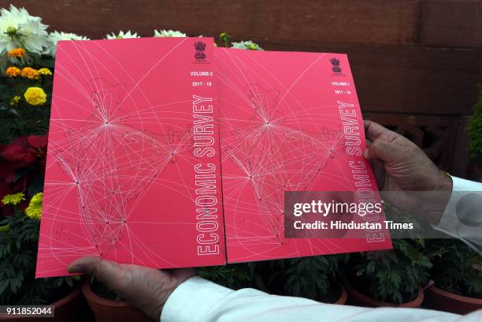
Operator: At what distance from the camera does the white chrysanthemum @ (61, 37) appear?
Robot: 1.32 metres
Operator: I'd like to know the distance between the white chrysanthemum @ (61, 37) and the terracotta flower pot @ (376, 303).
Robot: 1.11 metres
